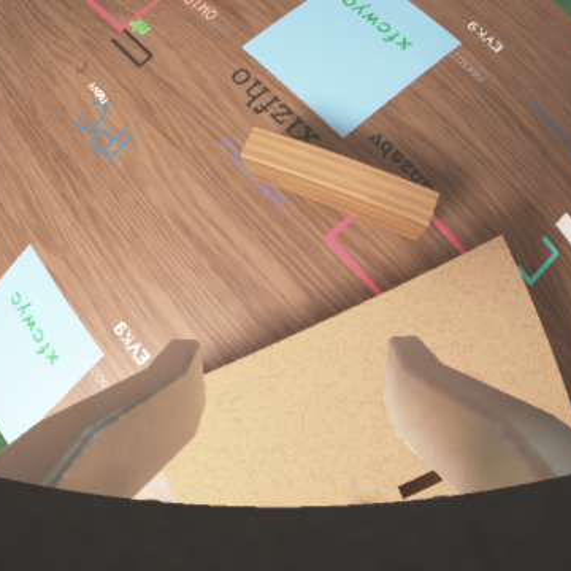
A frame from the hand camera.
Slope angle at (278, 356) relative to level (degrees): 0
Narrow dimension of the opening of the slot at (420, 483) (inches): 0.3
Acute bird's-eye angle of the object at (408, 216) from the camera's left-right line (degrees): 22
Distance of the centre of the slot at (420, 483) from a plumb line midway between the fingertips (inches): 3.5
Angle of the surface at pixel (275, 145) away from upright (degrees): 90
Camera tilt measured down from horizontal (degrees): 82
